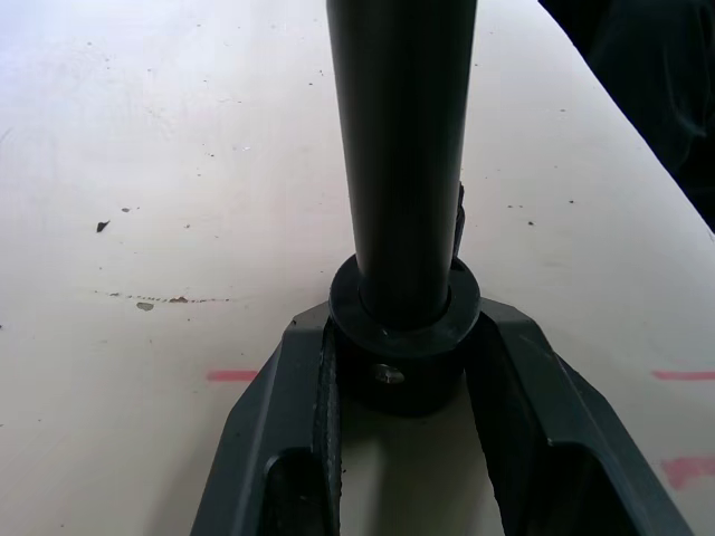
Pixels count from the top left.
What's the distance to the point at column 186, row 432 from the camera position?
About 8.7 cm.
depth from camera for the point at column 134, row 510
About 7.9 cm.
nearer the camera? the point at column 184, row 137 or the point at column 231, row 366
The point at column 231, row 366.
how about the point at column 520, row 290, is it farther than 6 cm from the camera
Yep.
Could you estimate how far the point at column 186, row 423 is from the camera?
About 8.8 cm.
